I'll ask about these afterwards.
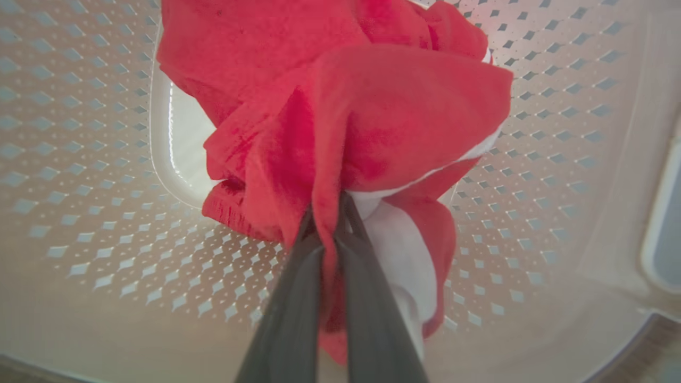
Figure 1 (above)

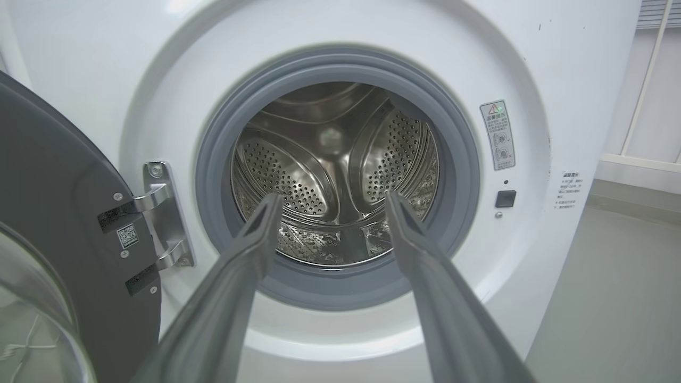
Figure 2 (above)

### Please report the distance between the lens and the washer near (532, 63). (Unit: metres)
0.250

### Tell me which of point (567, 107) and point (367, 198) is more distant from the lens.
point (367, 198)

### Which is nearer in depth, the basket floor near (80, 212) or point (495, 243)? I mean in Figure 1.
basket floor near (80, 212)

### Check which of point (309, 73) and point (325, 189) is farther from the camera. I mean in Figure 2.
point (325, 189)

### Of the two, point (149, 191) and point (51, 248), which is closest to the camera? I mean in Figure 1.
point (51, 248)

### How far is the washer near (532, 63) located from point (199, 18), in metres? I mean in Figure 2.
0.317

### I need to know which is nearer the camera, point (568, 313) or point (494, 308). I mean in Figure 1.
point (568, 313)

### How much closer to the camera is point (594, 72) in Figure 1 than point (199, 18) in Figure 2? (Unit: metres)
0.099

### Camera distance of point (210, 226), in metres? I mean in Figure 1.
0.195

